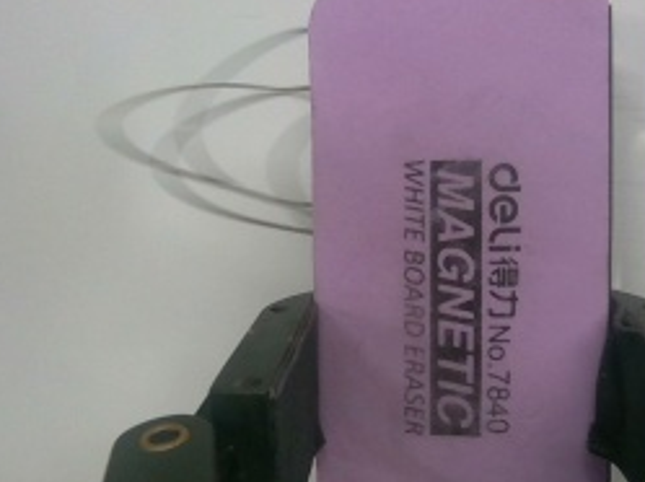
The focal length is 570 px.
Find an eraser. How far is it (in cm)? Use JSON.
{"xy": [459, 76], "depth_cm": 8.7}
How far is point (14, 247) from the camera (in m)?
0.186
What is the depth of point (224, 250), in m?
0.154
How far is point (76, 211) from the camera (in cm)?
17.5
